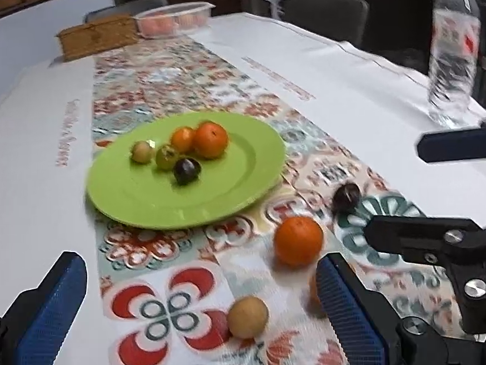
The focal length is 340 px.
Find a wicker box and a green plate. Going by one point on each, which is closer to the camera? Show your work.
Wicker box: at (114, 31), depth ~ 101.2 cm
Green plate: at (135, 195), depth ~ 35.2 cm
Compare the depths: 35.2 < 101.2
Answer: green plate
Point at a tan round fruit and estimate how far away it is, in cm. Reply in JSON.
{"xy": [246, 317], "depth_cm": 19.9}
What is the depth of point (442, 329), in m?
0.173
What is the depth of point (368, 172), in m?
0.332
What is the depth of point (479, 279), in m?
0.076
